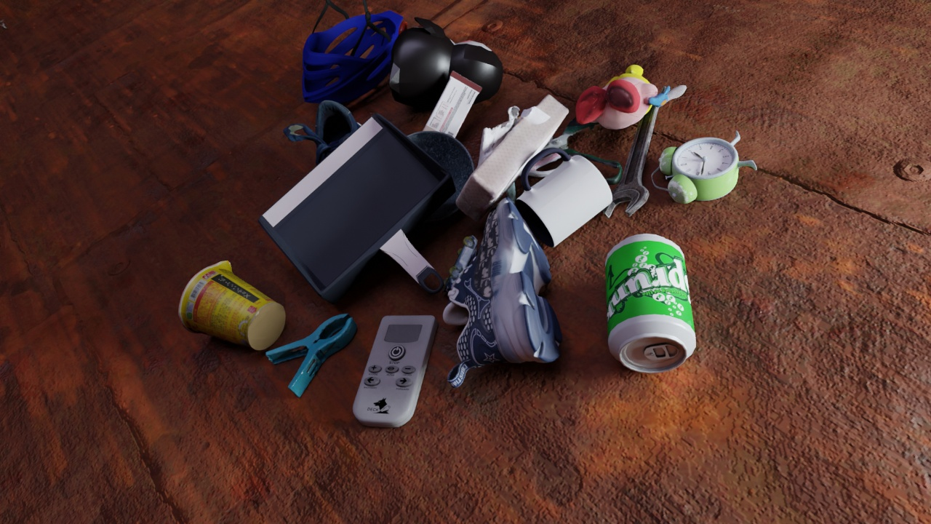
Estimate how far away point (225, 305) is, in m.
0.852
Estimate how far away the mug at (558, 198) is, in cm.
85.9
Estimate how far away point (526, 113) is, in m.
1.032
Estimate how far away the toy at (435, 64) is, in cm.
111.5
